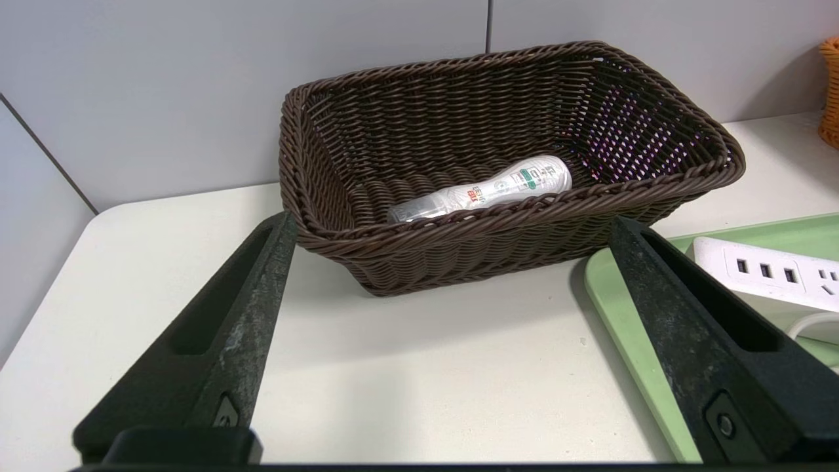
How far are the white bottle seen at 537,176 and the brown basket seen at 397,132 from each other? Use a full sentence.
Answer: The white bottle seen at 537,176 and the brown basket seen at 397,132 sit about 13.5 centimeters from each other.
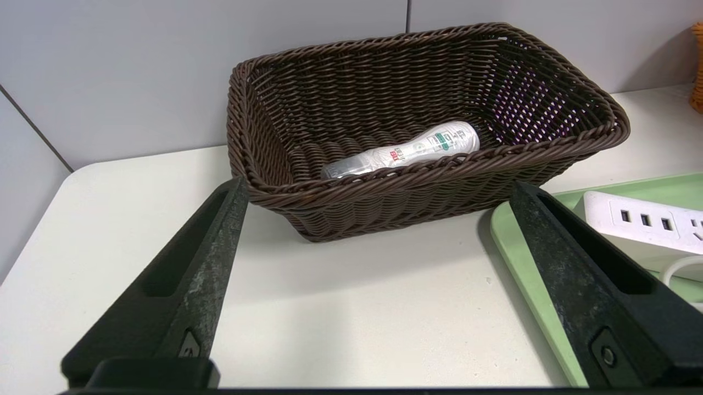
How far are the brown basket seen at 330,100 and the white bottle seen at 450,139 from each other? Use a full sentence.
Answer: The brown basket seen at 330,100 and the white bottle seen at 450,139 sit about 13.4 centimeters from each other.
